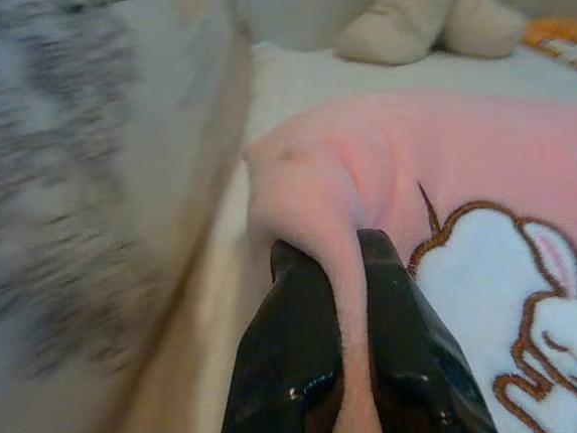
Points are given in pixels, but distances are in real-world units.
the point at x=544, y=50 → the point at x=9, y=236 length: 1.29 meters
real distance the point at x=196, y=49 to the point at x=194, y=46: 0.01 meters
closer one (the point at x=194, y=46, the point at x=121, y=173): the point at x=121, y=173
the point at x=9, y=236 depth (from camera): 0.17 meters
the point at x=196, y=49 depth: 0.55 meters
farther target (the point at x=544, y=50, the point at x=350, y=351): the point at x=544, y=50
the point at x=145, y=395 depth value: 0.29 meters
